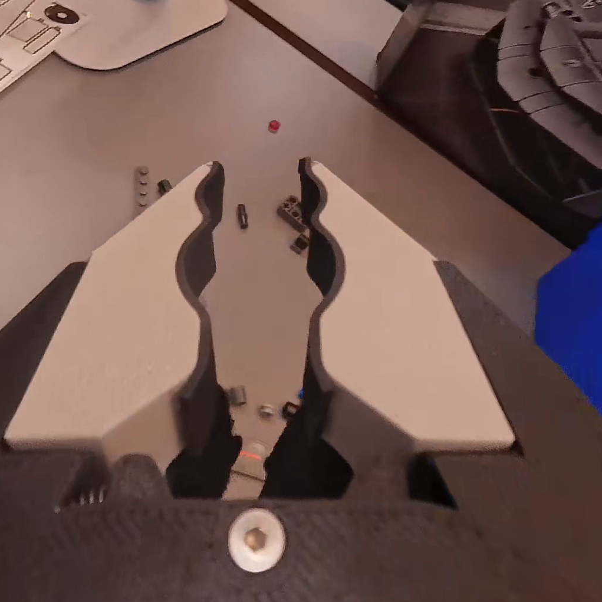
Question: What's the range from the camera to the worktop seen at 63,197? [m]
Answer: 0.254 m.

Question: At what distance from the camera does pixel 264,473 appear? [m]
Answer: 0.237 m.

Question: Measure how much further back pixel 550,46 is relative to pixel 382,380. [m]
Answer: 0.229 m.

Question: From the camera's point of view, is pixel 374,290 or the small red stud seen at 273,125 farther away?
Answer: The small red stud seen at 273,125.

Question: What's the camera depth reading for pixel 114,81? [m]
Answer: 0.302 m.

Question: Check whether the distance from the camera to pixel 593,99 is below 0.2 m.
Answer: Nope.

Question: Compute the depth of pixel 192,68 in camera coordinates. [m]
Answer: 0.336 m.

